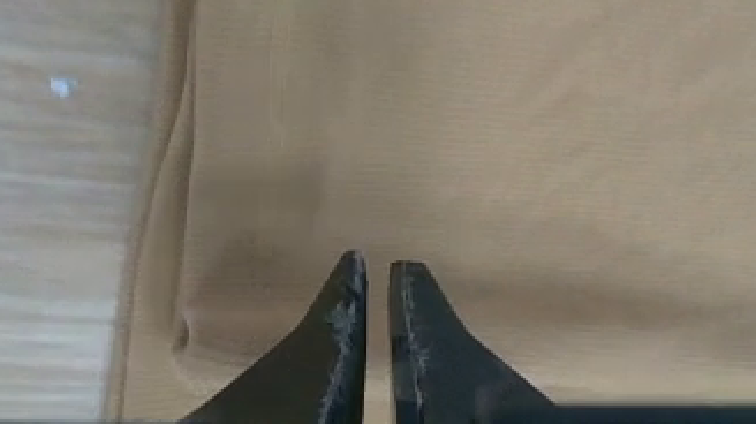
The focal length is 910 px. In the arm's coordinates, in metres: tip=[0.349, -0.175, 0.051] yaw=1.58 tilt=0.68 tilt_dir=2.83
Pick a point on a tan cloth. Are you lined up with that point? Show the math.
Tan cloth: pixel (720, 125)
Where the gripper would land if it went straight down: (340, 215)
Gap right in the image ≈ 0.085 m
Gap up in the image ≈ 0.014 m
Image right, in the arm's axes = (cos(yaw), sin(yaw)) = (cos(1.58), sin(1.58)) = (-0.009, 1.000)
Image up, in the arm's axes = (-sin(yaw), cos(yaw)) = (-1.000, -0.009)
Move = gap right * image right + gap up * image up = 0.085 * (-0.009, 1.000) + 0.014 * (-1.000, -0.009) = (-0.015, 0.085) m
Goal = tip + move = (0.349, -0.175) + (-0.015, 0.085) = (0.334, -0.090) m
Length of the move = sqrt((-0.015)^2 + 0.085^2) = 0.086 m
Lined up (within 0.02 m)? 0.086 >= 0.02, so no
